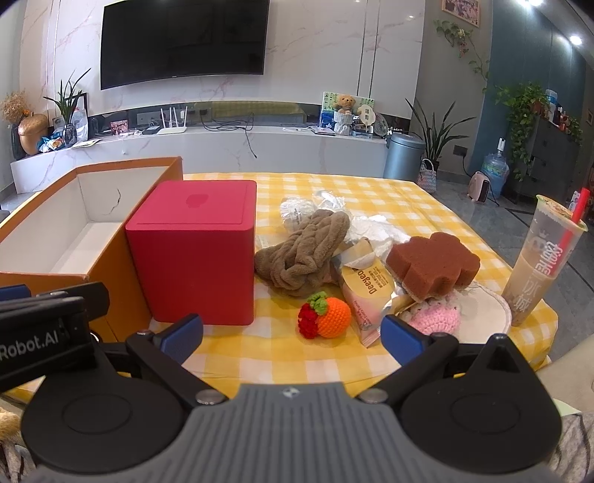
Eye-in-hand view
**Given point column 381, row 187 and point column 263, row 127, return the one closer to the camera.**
point column 381, row 187

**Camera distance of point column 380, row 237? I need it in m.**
0.38

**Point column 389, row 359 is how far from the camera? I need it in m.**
0.25

